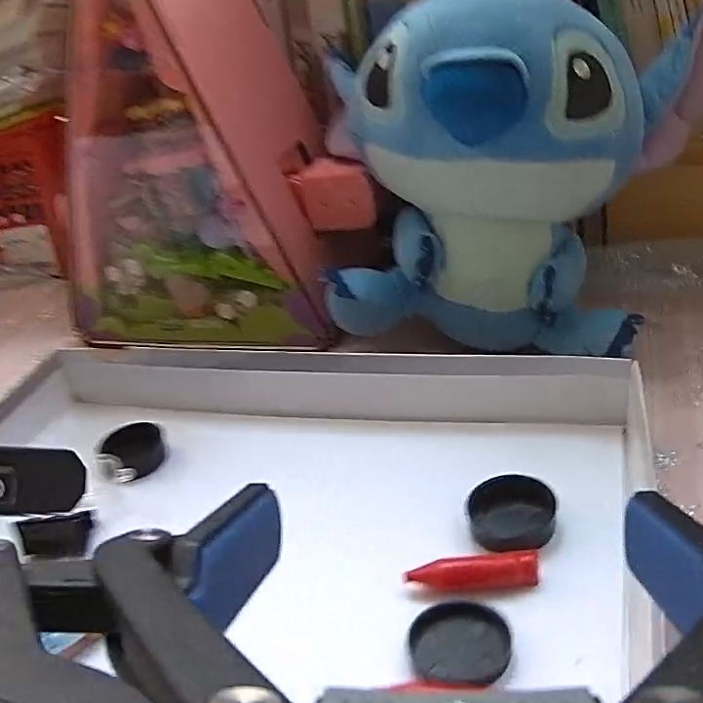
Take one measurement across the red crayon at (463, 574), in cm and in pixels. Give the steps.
Real size: about 4.6 cm
Edge pixels: (404, 578), (539, 570)
Size in the image = sqrt((539 - 404)^2 + (578 - 570)^2) = 135 px
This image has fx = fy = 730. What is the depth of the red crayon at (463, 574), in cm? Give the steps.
Depth = focal length * real size / size in the image = 730 * 4.6 / 135 = 24.9 cm
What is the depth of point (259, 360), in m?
0.341
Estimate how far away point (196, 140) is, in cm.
37.5
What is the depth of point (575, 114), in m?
0.319
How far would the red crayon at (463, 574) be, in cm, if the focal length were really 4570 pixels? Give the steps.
Depth = focal length * real size / size in the image = 4570 * 4.6 / 135 = 155.7 cm
